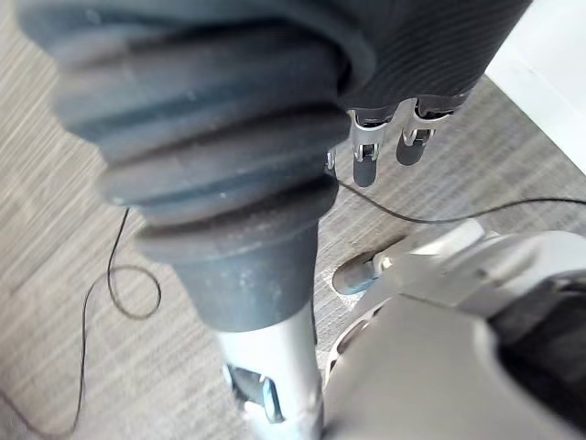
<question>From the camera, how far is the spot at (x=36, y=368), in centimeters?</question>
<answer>80.9 cm</answer>
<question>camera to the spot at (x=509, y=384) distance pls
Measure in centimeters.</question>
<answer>7.6 cm</answer>
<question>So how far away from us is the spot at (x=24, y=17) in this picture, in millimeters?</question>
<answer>41 mm</answer>
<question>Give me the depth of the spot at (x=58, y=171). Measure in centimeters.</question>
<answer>74.3 cm</answer>
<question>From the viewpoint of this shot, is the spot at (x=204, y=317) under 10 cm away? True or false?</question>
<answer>true</answer>
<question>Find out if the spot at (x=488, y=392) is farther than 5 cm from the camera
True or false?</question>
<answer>true</answer>
